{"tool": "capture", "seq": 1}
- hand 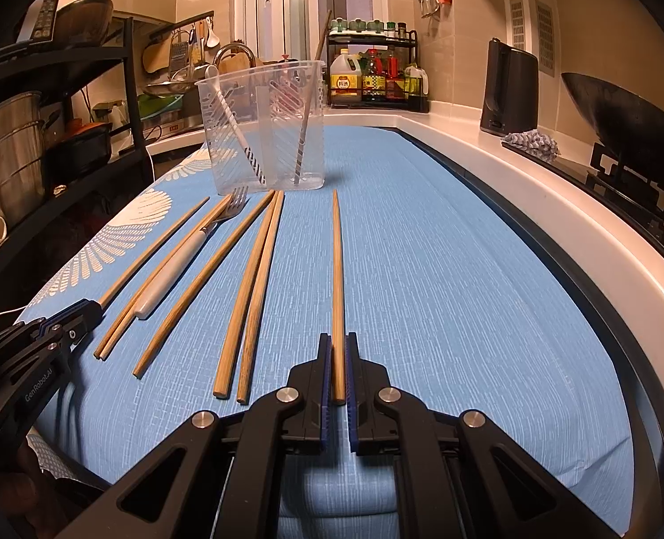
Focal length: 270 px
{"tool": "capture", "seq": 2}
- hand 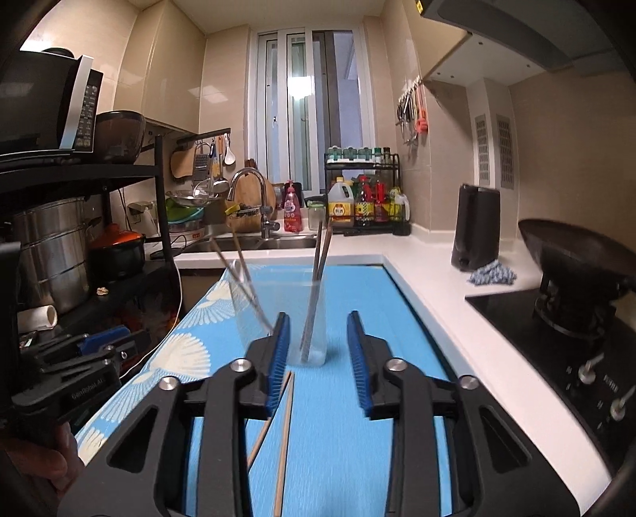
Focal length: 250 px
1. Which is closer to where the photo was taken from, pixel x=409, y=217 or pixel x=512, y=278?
pixel x=512, y=278
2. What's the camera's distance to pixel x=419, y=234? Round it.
around 101 centimeters
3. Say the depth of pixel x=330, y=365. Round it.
around 38 centimeters
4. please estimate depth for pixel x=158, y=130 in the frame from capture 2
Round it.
around 103 centimeters
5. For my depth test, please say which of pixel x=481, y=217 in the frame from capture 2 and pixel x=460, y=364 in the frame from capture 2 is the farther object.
pixel x=481, y=217 in the frame from capture 2
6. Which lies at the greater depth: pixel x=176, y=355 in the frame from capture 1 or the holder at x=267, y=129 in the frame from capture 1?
the holder at x=267, y=129 in the frame from capture 1
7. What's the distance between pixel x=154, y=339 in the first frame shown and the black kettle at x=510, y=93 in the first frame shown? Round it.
around 73 centimeters
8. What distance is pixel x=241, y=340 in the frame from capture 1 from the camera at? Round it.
around 14 centimeters
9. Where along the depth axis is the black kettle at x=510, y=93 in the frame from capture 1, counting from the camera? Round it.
around 42 centimeters
